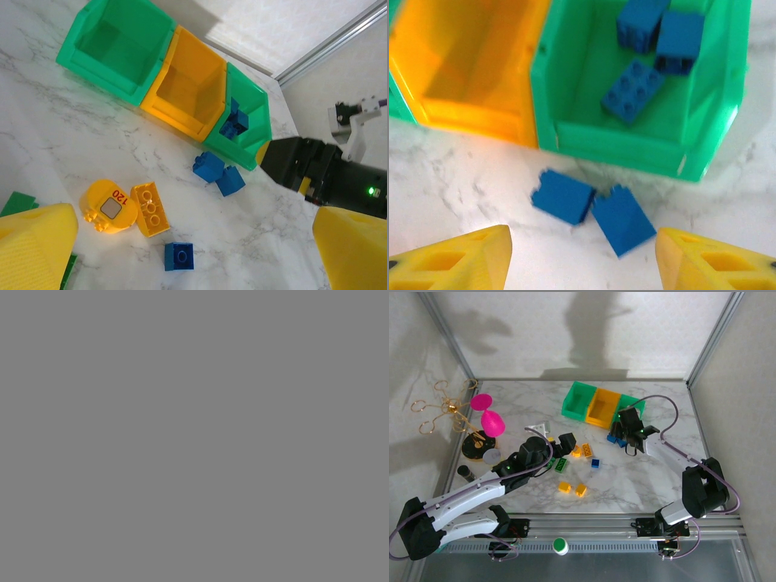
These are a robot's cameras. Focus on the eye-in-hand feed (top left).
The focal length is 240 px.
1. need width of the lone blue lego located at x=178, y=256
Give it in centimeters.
My estimate is 4 centimeters.
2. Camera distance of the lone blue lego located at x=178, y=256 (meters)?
Maybe 0.30 meters.
